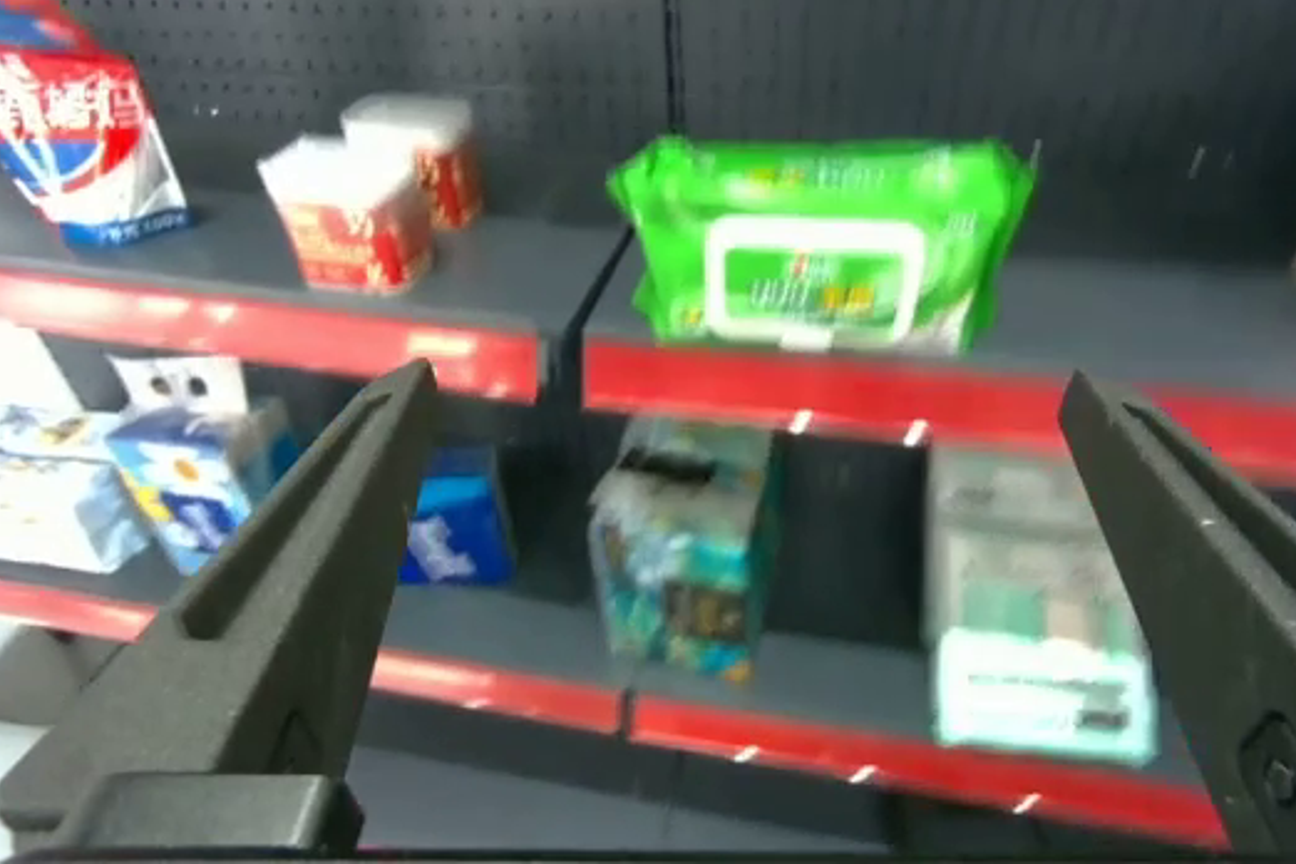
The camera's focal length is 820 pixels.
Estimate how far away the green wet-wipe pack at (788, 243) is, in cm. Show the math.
Actual span ~ 19.6 cm
Edge pixels: (640, 241), (1005, 247)
Span in the image = sqrt((1005 - 640)**2 + (247 - 241)**2) = 365 px
Depth = focal length * actual span / span in the image = 820 * 19.6 / 365 = 44.0 cm
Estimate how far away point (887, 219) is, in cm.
42.4
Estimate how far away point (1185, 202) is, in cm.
62.7
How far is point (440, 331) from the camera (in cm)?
50.5
